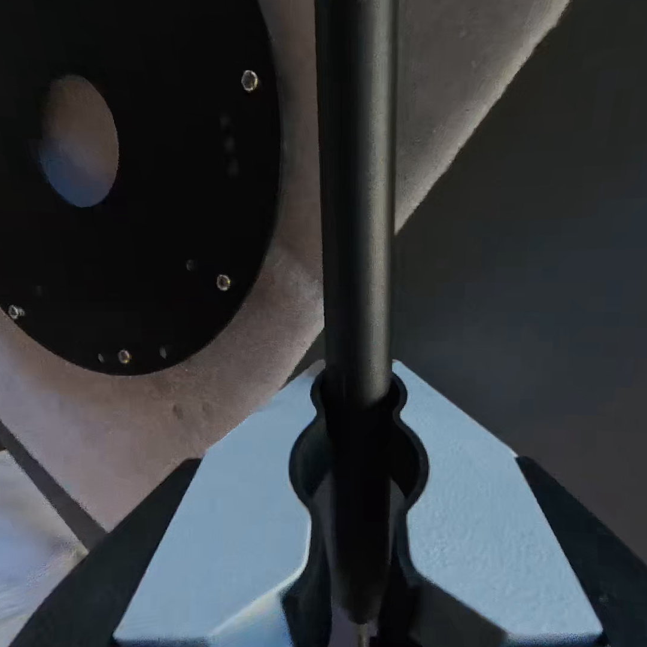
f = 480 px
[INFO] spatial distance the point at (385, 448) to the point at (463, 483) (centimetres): 3.5
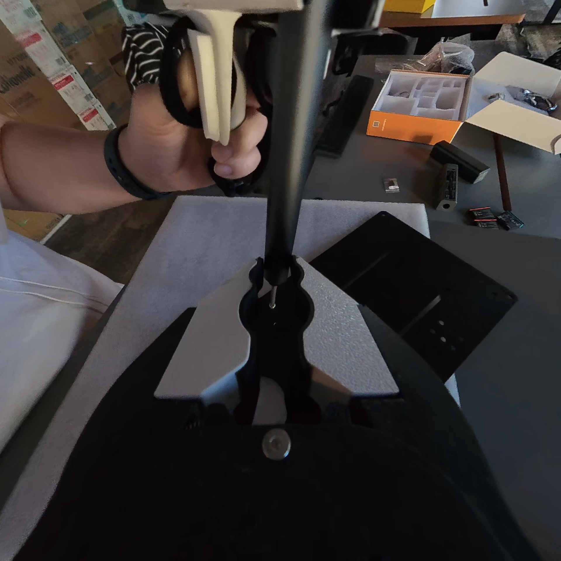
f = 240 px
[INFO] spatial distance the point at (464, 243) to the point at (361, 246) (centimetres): 9.3
